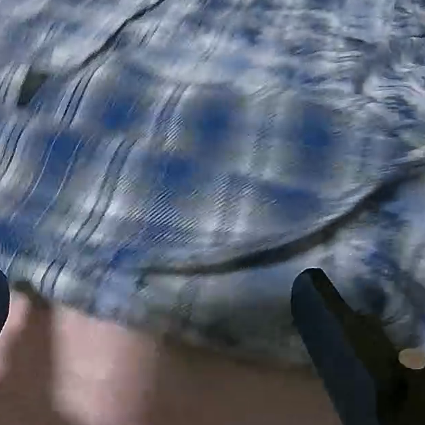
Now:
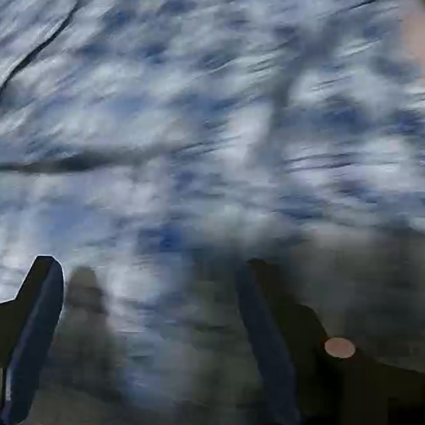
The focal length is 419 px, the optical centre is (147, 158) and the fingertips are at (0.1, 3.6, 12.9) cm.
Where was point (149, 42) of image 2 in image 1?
[246, 25]
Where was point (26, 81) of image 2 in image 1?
[139, 31]
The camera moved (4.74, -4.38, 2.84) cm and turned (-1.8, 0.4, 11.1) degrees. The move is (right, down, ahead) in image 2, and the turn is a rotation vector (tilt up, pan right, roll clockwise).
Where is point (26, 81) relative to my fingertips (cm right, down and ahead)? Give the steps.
In image 1: (139, 31)
Lens distortion: small
Without the rotation = (139, 31) rotated by (1.8, -0.4, -11.1) degrees = (110, 21)
Disparity in x = 110 − 26 = 84 px
Pixels from centre = 110 − 147 = -37 px
Depth = (focal length × move right − pixels from centre × move ahead) ÷ disparity = (419 × 4.74 − (-37) × 2.84) ÷ 84 = (1986.06 − (-105.08)) ÷ 84 = 2091.14 ÷ 84 = 24.9 cm
Right of the camera ≈ -7.5 cm
Down from the camera ≈ -4.8 cm
From the fingertips = (right, down, depth) − fingertips = (-7.5, -4.8, 24.9) − (0.1, 3.6, 12.9) = (-7.6, -8.4, 12.0) cm
Is that point where the fingertips would close? no
